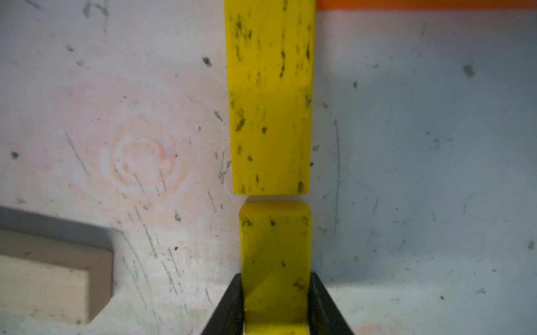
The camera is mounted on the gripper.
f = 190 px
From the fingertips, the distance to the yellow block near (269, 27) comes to 10 centimeters.
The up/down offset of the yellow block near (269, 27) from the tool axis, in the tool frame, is 10 centimeters up.
